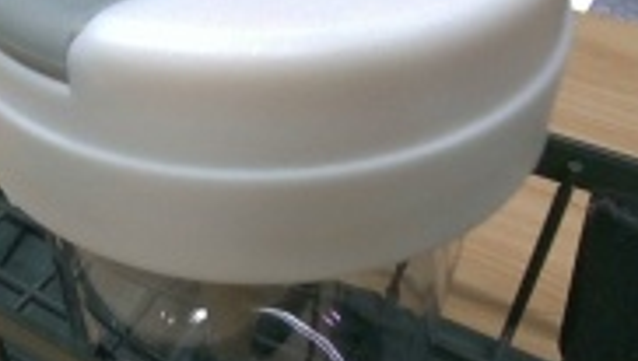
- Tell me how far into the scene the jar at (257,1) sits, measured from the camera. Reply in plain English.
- Looks like 8 cm.
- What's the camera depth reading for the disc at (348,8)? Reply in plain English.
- Depth: 8 cm.
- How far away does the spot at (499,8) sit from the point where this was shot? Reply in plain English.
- The spot at (499,8) sits about 8 cm away.
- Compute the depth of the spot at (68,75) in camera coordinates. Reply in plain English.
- It's about 7 cm away.
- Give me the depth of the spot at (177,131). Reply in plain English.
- Looks like 8 cm.
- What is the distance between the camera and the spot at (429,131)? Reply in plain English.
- Around 8 cm.
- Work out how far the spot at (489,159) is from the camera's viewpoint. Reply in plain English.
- That's 9 cm.
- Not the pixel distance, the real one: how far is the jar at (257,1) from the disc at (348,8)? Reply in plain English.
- It's about 1 cm.
